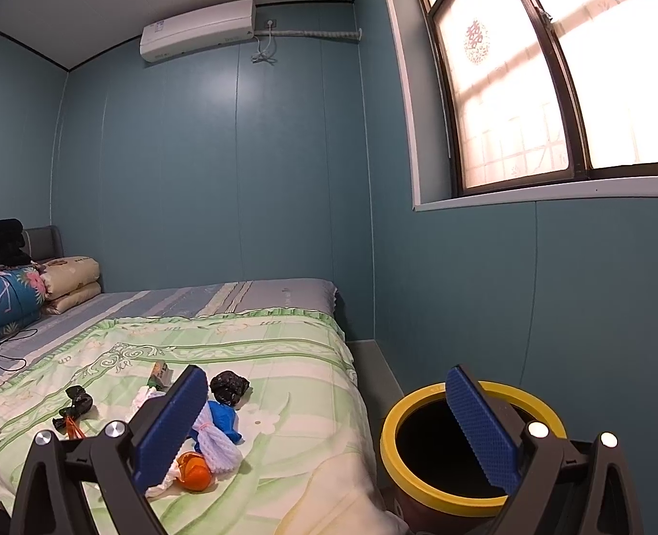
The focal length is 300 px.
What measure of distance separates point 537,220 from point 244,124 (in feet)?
6.092

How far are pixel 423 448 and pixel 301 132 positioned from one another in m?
1.860

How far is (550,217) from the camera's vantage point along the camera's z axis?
0.386 meters

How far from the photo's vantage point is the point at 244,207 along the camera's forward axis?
1.852 metres

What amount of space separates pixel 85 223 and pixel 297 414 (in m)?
2.421

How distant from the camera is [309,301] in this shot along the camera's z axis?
4.317ft

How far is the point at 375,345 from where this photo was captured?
6.294 feet

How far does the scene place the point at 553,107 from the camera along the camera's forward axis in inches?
18.81

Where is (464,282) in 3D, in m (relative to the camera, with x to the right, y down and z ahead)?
(0.361, 0.036, 0.731)

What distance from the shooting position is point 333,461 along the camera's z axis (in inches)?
13.22

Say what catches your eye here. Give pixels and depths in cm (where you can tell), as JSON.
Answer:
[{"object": "blue bag", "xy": [222, 419], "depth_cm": 39.0}, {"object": "yellow-rimmed bin", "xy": [462, 446]}]

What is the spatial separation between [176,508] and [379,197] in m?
1.659

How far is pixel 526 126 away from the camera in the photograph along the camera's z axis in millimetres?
603

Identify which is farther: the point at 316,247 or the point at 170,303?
the point at 316,247

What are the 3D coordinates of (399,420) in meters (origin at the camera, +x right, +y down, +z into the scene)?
(0.103, 0.221, 0.380)

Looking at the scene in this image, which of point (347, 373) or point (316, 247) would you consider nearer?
point (347, 373)

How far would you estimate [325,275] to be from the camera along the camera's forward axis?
6.359 ft
